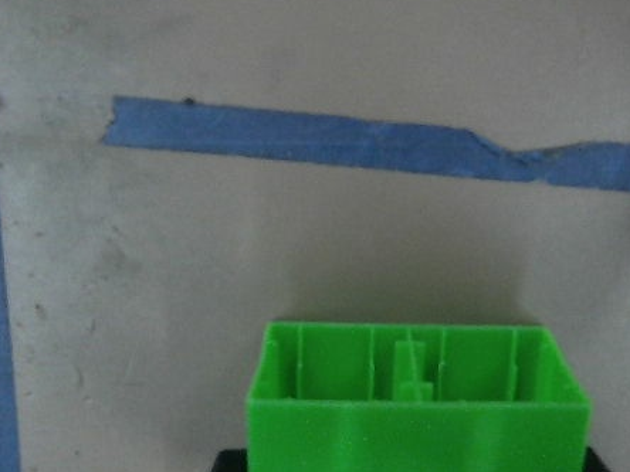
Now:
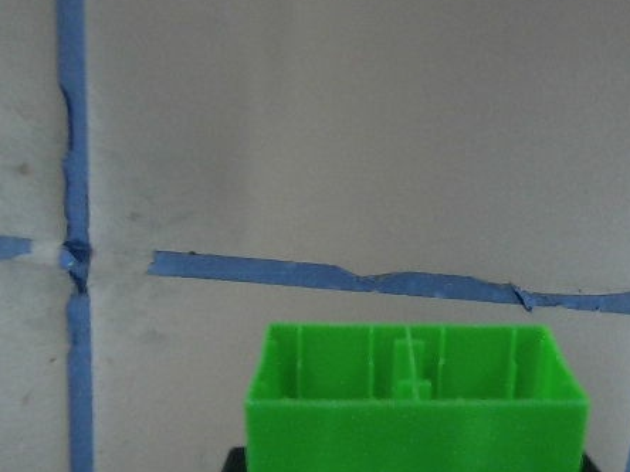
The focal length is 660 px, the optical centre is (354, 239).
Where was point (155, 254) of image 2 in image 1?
[116, 104]
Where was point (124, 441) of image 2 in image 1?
[73, 450]
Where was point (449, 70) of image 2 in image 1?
out of view
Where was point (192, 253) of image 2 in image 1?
[189, 101]
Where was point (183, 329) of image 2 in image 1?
[174, 252]
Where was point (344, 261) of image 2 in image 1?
[481, 121]
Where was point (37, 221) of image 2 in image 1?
out of view
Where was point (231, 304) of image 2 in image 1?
[264, 204]
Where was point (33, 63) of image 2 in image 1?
out of view
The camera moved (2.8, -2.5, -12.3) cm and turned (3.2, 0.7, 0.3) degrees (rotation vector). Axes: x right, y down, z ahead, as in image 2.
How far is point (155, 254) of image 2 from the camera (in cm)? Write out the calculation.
In image 1: (116, 104)
Lens distortion: small
Without the rotation = (116, 104) rotated by (-3.2, -0.7, -0.3) degrees = (109, 143)
Shift in y = 143 - 254 = -111 px
Pixels from centre = 143 - 239 = -96 px
Depth = (focal length * move down - pixels from centre * move ahead) / shift = (660 * (-2.5) - (-96) * (-12.3)) / (-111) = (-1650 - 1180.8) / (-111) = -2830.8 / (-111) = 25.5 cm
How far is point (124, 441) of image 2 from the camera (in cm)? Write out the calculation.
In image 1: (73, 450)
Lens distortion: small
Without the rotation = (73, 450) rotated by (-3.2, -0.7, -0.3) degrees = (59, 494)
Shift in x = 59 - 124 = -65 px
Pixels from centre = 59 - 354 = -295 px
Depth = (focal length * move right - pixels from centre * move ahead) / shift = (660 * 2.8 - (-295) * (-12.3)) / (-65) = (1848 - 3628.5) / (-65) = -1780.5 / (-65) = 27.4 cm
